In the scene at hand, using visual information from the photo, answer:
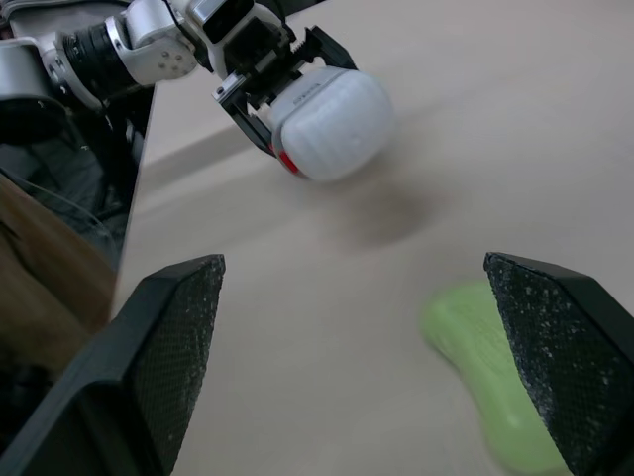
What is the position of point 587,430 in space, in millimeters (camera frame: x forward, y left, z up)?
(66, -46, -33)

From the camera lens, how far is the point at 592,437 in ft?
0.21

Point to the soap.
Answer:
[487, 349]

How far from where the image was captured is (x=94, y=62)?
1.043ft

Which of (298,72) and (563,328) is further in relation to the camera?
(298,72)

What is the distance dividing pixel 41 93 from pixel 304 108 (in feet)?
0.80

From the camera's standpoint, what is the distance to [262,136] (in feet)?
0.90

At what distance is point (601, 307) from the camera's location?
66 millimetres

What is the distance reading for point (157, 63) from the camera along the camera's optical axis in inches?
13.00

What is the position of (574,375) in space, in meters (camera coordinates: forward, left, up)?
(0.068, -0.046, -0.024)

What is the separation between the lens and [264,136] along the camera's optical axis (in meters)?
0.28

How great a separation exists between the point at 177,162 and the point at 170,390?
0.42 meters

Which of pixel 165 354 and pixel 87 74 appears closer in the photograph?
pixel 165 354

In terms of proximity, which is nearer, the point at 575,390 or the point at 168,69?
the point at 575,390

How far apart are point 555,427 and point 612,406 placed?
1.8 cm

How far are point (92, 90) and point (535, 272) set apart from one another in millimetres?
373

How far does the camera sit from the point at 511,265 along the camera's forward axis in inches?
3.48

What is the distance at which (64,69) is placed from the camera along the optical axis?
0.31 m
